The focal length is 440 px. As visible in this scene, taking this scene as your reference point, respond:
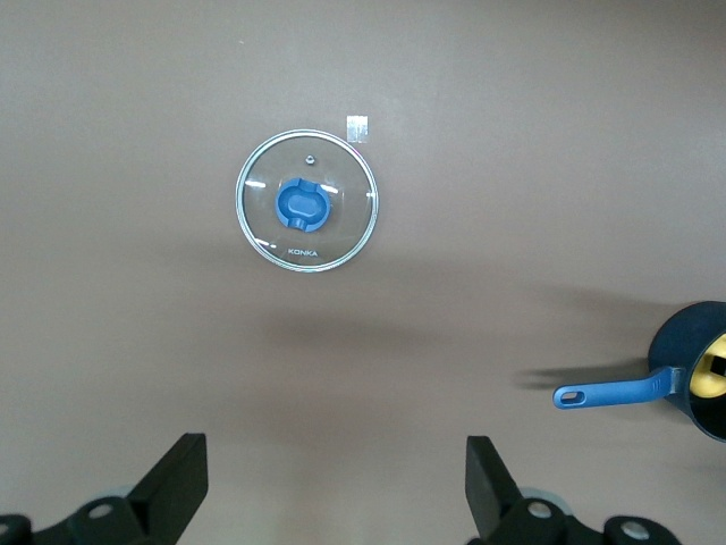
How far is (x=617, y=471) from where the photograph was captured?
0.644m

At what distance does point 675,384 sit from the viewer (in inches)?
20.98

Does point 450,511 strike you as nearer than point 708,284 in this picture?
No

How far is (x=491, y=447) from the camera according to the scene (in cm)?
13.8

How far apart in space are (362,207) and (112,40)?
1.111 ft

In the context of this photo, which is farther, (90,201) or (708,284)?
(708,284)

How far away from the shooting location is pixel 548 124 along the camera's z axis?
1.737ft

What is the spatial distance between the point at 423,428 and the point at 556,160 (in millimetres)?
396

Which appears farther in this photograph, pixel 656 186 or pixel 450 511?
pixel 450 511

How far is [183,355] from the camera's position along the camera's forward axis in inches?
22.85

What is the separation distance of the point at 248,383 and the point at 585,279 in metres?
0.469

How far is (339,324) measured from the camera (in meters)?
0.578

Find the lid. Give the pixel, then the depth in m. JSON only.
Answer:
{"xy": [305, 203], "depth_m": 0.482}

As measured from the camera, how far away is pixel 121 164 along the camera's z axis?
20.58 inches

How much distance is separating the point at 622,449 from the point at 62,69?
0.880 meters

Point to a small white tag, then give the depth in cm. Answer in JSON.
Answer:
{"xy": [357, 130], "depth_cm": 52.4}

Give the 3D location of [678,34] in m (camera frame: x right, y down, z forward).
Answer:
(0.365, -0.284, 0.511)

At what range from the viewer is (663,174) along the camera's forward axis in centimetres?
54.8

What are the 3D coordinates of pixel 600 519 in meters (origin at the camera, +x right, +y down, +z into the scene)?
(0.355, 0.367, 0.661)

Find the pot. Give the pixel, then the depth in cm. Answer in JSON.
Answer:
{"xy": [681, 341], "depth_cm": 55.6}
